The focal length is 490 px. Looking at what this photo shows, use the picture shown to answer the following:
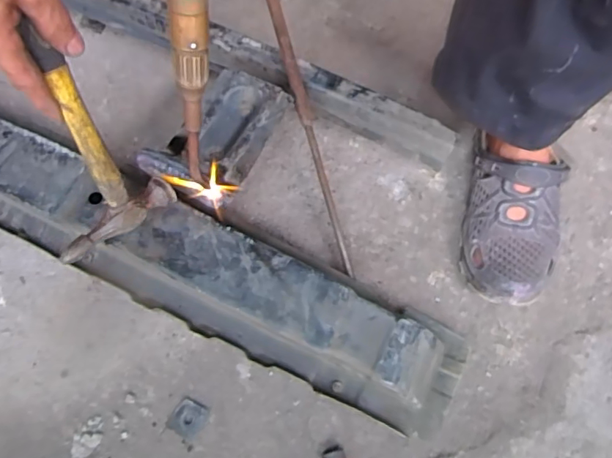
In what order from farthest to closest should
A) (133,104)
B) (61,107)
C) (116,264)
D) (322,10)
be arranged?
1. (322,10)
2. (133,104)
3. (116,264)
4. (61,107)

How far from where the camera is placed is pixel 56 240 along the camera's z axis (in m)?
0.50

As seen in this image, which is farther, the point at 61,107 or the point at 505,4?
the point at 505,4

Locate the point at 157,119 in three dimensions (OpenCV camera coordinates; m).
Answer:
(-0.196, -0.145, 0.640)

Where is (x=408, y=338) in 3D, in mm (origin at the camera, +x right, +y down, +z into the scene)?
(101, 108, 480)

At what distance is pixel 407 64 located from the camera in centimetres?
69.6

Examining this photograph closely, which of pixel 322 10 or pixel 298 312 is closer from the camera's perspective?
pixel 298 312

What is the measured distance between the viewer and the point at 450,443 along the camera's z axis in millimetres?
508

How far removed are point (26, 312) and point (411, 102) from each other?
1.781 feet

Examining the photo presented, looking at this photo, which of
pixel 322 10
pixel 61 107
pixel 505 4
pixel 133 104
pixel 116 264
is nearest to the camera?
pixel 61 107

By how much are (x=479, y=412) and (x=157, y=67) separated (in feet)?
1.95

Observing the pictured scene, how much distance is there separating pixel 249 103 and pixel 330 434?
37.4 centimetres

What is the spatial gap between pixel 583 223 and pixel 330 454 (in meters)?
0.42

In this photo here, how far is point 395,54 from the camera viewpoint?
704 mm

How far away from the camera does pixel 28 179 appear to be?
0.47m

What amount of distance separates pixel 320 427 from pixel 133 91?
1.615ft

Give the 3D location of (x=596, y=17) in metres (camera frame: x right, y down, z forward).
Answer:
(0.239, -0.174, 0.405)

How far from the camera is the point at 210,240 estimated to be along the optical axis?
0.47 m

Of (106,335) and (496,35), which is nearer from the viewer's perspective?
(496,35)

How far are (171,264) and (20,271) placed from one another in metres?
0.22

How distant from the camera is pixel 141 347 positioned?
0.53 meters

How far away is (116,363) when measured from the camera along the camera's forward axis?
52.6 centimetres

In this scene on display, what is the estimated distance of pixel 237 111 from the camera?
555mm
